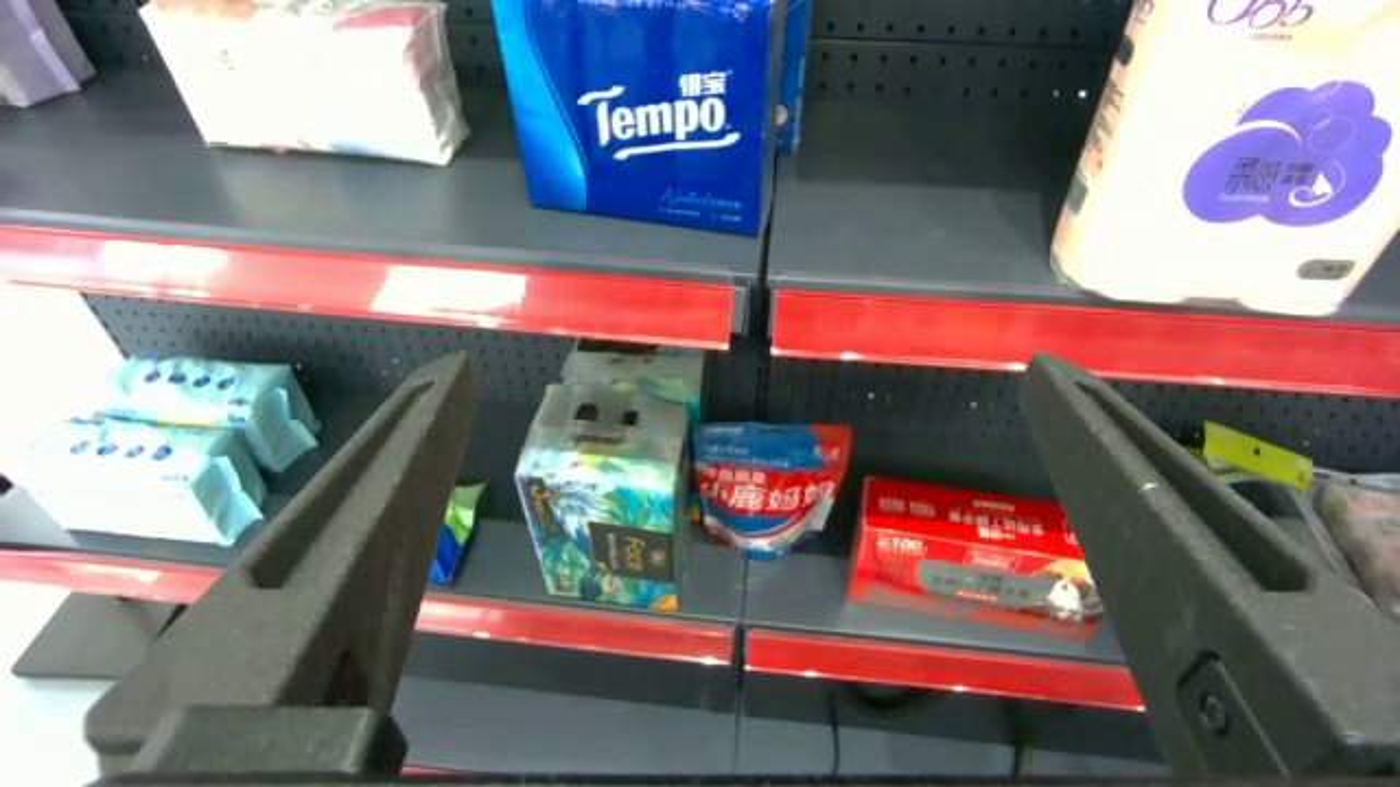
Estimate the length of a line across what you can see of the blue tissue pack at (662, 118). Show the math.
True size ~ 16.0 cm
Opposite edges: (515, 118), (775, 118)
Apparent size = 775 - 515 = 260 px
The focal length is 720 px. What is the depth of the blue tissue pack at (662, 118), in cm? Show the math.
Distance from the camera = focal length * true size / apparent size = 720 * 16.0 / 260 = 44.3 cm
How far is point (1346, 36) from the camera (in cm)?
32.1
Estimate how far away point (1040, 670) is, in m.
0.678
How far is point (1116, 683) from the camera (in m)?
0.677
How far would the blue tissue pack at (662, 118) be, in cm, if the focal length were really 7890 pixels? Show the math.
Distance from the camera = focal length * true size / apparent size = 7890 * 16.0 / 260 = 485.5 cm
